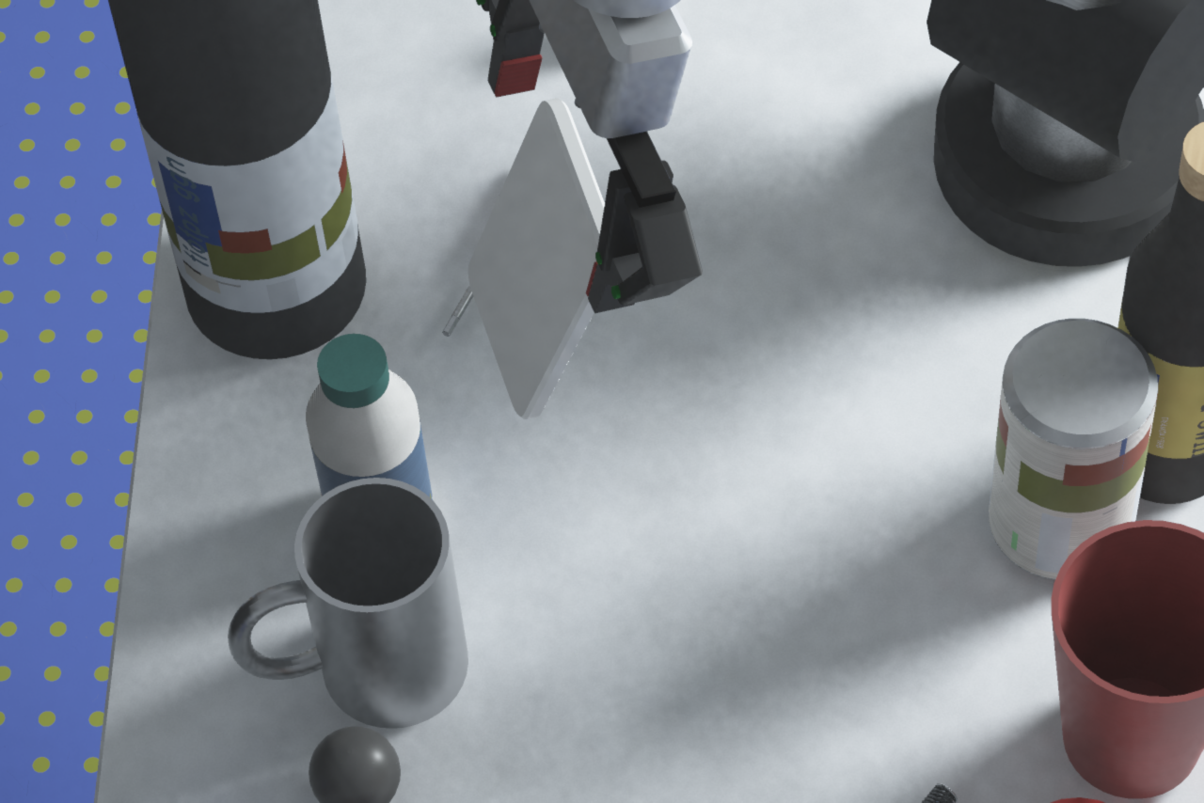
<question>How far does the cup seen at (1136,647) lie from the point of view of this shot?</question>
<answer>1.50 metres.</answer>
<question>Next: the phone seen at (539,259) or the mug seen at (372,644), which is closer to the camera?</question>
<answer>The phone.</answer>
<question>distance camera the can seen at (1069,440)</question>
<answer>1.45 metres.</answer>
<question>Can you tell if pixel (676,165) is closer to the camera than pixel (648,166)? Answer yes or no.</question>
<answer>No.</answer>
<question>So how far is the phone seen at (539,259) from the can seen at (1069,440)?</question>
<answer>0.30 metres.</answer>
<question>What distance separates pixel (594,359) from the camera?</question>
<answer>1.62 metres.</answer>
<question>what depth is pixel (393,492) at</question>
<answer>1.47 metres.</answer>
